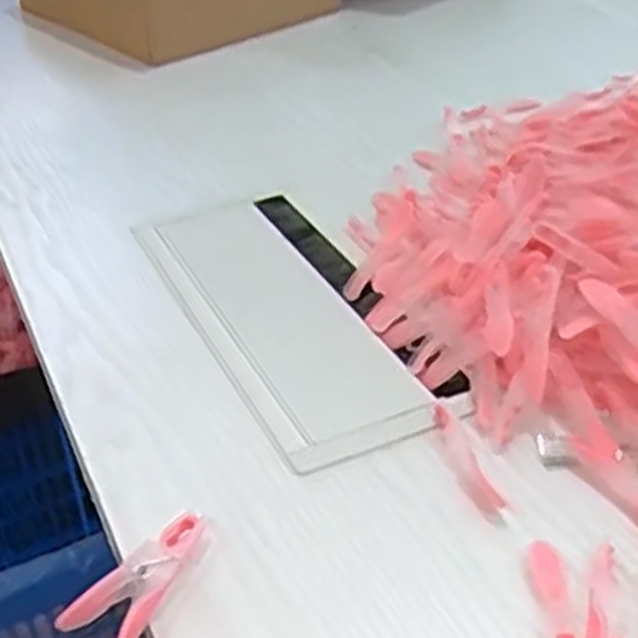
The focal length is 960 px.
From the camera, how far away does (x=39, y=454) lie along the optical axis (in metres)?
1.11

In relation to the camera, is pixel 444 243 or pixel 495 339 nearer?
pixel 495 339

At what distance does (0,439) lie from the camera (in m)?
1.07

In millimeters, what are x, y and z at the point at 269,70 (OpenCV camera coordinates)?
(-47, -235, 903)

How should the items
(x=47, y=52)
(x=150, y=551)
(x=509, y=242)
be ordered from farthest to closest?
1. (x=47, y=52)
2. (x=509, y=242)
3. (x=150, y=551)

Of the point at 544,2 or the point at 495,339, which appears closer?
the point at 495,339

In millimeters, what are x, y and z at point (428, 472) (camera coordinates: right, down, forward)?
(54, 76, 484)

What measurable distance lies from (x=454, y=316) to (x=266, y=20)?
559 mm

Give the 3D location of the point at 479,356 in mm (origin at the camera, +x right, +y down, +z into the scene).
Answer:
(88, 21, 531)

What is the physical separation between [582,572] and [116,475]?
0.23 m

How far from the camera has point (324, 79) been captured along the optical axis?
88.9cm

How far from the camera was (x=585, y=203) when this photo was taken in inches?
22.81

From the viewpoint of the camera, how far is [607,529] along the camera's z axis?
1.466ft

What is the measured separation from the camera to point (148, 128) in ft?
2.78

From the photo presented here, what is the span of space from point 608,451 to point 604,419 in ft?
0.08

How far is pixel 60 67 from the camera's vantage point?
0.99 metres

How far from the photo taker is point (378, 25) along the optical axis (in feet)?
3.20

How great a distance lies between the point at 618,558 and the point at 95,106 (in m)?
0.66

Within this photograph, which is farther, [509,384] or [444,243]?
[444,243]

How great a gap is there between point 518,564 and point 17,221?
45.2cm

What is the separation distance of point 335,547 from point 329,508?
23mm

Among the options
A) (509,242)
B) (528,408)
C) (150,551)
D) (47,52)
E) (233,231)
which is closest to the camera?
(150,551)

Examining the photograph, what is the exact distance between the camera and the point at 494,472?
1.557 ft
